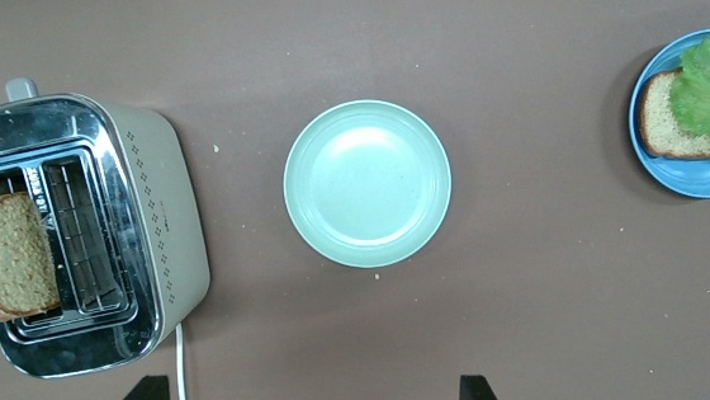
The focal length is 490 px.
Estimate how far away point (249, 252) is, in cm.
61.4
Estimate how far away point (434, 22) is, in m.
0.59
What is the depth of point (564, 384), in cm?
63.2
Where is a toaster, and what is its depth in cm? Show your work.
Position in the image: (154, 208)
Endpoints: (52, 95), (111, 367)
Span in the image = √((111 - 52)² + (367 - 95)²) = 278 px
Physical span ≈ 24.5 cm
Distance = focal length × physical span / span in the image = 490 × 24.5 / 278 = 43.2 cm
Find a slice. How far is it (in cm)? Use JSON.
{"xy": [8, 252], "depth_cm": 41.0}
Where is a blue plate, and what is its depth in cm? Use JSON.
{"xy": [699, 174], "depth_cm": 59.9}
